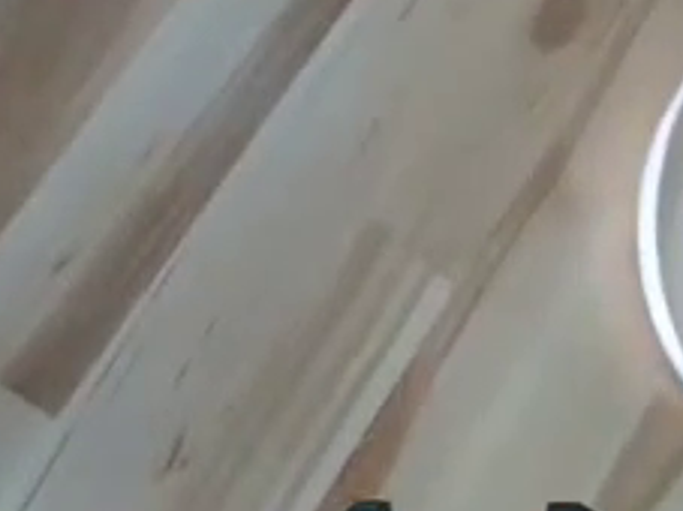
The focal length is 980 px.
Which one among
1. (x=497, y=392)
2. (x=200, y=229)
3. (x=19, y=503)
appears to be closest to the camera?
(x=19, y=503)

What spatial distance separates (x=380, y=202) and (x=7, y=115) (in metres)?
0.122

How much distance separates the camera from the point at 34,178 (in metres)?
0.305

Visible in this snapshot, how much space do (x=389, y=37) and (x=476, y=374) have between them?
122 millimetres

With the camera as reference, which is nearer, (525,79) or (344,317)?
(344,317)

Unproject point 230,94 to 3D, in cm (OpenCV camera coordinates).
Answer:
(-3.6, -5.1, 32.8)

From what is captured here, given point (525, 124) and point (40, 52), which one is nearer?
point (40, 52)

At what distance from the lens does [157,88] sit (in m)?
0.321

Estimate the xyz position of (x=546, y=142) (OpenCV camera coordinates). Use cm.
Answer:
(7.7, -4.1, 36.8)

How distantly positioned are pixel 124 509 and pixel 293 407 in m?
0.064

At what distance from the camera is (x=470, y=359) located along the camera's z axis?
0.350 m

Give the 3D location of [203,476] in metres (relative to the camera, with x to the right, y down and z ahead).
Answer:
(-0.045, 0.072, 0.314)

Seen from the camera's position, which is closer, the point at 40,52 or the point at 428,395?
the point at 40,52

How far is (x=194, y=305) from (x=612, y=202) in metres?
0.166

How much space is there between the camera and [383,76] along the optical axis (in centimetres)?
34.7

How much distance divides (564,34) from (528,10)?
0.056ft

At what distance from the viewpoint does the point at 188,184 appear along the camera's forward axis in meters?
0.321

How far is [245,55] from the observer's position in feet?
1.087

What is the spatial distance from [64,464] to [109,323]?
4.6 centimetres

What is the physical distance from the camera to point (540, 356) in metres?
0.360

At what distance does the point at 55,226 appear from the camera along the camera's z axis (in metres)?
0.306

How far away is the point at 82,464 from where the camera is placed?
302mm

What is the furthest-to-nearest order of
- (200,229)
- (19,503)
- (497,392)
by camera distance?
1. (497,392)
2. (200,229)
3. (19,503)
